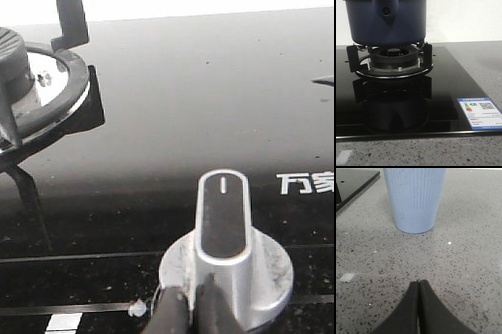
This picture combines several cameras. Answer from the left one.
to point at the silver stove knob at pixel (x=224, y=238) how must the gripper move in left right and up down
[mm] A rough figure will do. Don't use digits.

Right: ten millimetres, then up: thirteen millimetres.

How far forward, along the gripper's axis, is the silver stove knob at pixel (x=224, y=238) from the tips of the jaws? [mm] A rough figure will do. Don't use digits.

Eighteen millimetres.

